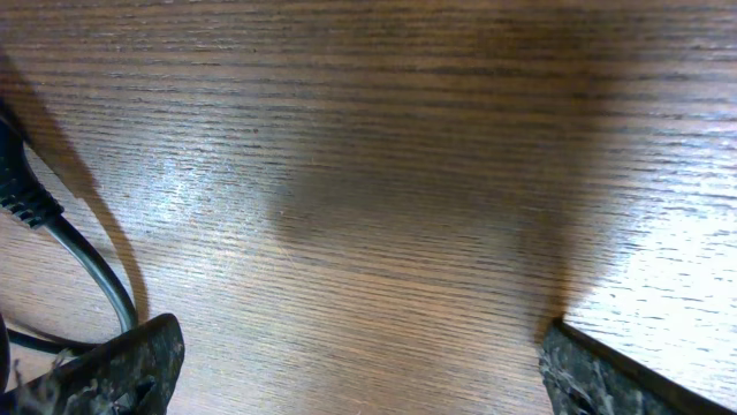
Operator: How far is the surface at (564, 102) located from the surface at (641, 54)?
A) 2.4 cm
B) 1.3 cm
Robot: B
Operator: Please report the distance between the lens and the surface at (275, 295).
A) 11.6 cm
B) 7.5 cm
Robot: A
Operator: For the surface at (491, 333) and the surface at (674, 262), whose distance to the camera is larger?
A) the surface at (674, 262)
B) the surface at (491, 333)
Robot: B
Operator: Please tell me the depth of the surface at (564, 102) as seen from the camera.
A) 6.7 cm
B) 4.0 cm
C) 2.4 cm
Robot: A
Operator: Calculate the distance from the surface at (275, 295) to the surface at (674, 262).
A) 10.1 cm
B) 22.1 cm
Robot: A
Operator: Depth reading at the surface at (641, 54)?
A) 10.7 cm
B) 6.1 cm
Robot: B
